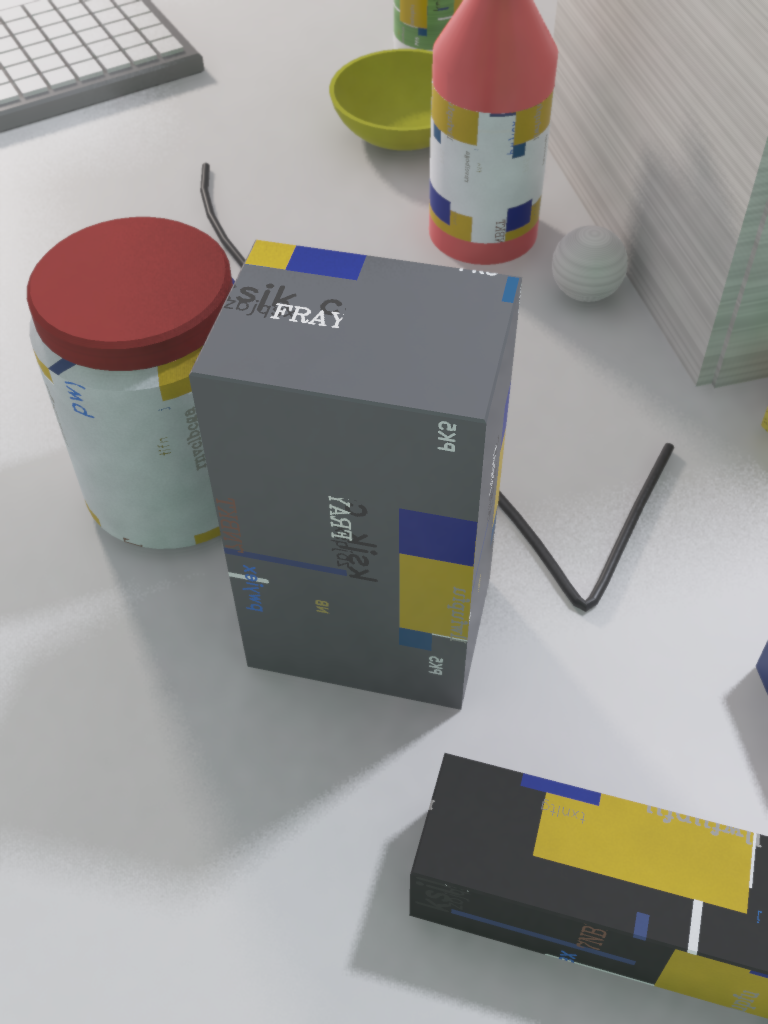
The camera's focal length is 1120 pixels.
What's the spatial distance between the surface at (470, 46) and the jar located at (131, 370) in inches? Roughly is fine. It's about 10 inches.
Tell me how far it is between the ball located at (589, 263) and the surface at (464, 815). I need it in inches. Roughly is fine. Approximately 12 inches.
Camera distance of the jar located at (131, 370) in inches? Roughly is fine. About 16 inches.
What is the Euclidean distance between the bowl located at (387, 98) and the box located at (358, 462) in inches? Roughly is fine. I get 18 inches.
